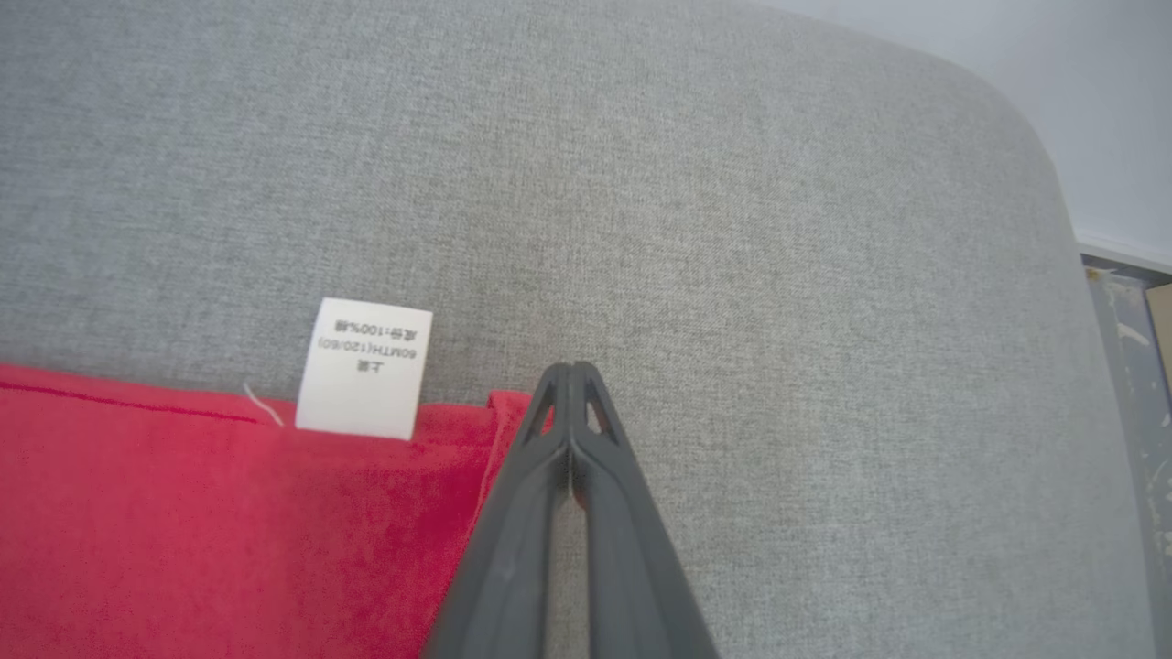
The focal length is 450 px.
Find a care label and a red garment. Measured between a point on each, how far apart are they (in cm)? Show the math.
Care label: pixel (368, 346), depth: about 11.9 cm
Red garment: pixel (217, 534), depth: about 10.3 cm
Gap across the image: about 5.4 cm
Depth gap = 11.9 - 10.3 = 1.6 cm
Total distance = sqrt(gap across the image^2 + depth gap^2) = sqrt(5.4^2 + 1.6^2) = 5.6 cm
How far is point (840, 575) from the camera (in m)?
0.139
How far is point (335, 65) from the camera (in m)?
0.143
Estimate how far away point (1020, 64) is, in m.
0.348
